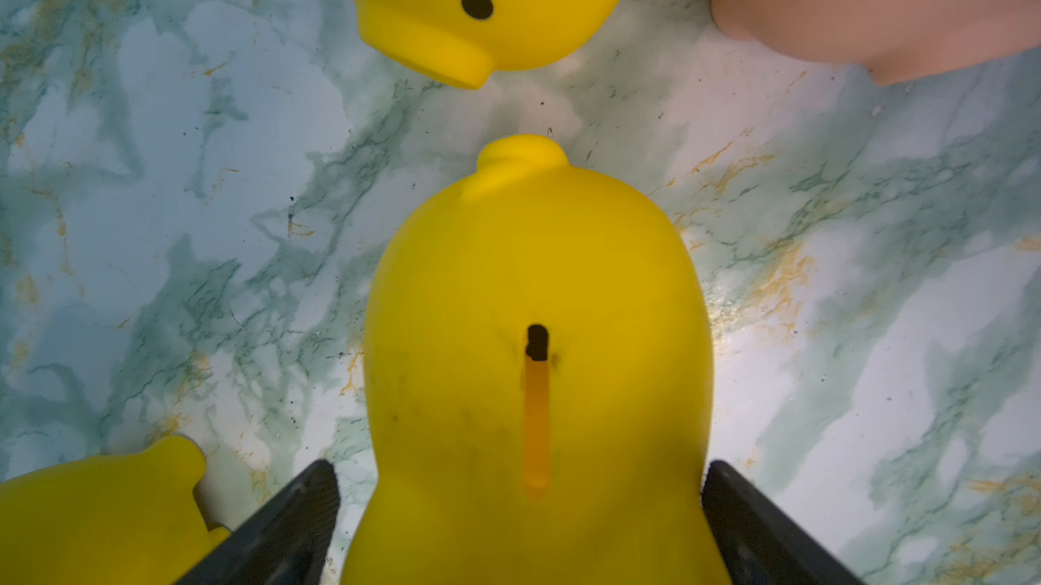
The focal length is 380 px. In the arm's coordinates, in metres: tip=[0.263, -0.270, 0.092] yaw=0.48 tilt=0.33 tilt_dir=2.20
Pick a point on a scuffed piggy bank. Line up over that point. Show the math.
Scuffed piggy bank: pixel (464, 12)
Where the gripper would land: (511, 481)
Error right in the image ≈ -0.011 m
Error up in the image ≈ 0.106 m
Image right, in the arm's axes = (cos(yaw), sin(yaw)) = (cos(0.48), sin(0.48)) = (0.887, 0.462)
Image up, in the arm's axes = (-sin(yaw), cos(yaw)) = (-0.462, 0.887)
Move = error right × image right + error up × image up = -0.011 × (0.887, 0.462) + 0.106 × (-0.462, 0.887) = (-0.059, 0.089) m
Goal = tip + move = (0.263, -0.270) + (-0.059, 0.089) = (0.204, -0.181) m
Length of the move = √((-0.059)² + 0.089²) = 0.107 m
Already lined up (within 0.02 m)? 0.107 ≥ 0.02, so no
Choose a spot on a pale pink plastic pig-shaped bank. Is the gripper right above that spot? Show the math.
Pale pink plastic pig-shaped bank: pixel (913, 9)
Where the gripper would land: (511, 481)
Error right in the image ≈ 0.092 m
Error up in the image ≈ 0.105 m
Image right, in the arm's axes = (cos(yaw), sin(yaw)) = (cos(0.48), sin(0.48)) = (0.887, 0.462)
Image up, in the arm's axes = (-sin(yaw), cos(yaw)) = (-0.462, 0.887)
Move = error right × image right + error up × image up = 0.092 × (0.887, 0.462) + 0.105 × (-0.462, 0.887) = (0.033, 0.136) m
Goal = tip + move = (0.263, -0.270) + (0.033, 0.136) = (0.296, -0.134) m
Length of the move = √(0.033² + 0.136²) = 0.140 m
Lined up (within 0.02 m)? 0.140 ≥ 0.02, so no
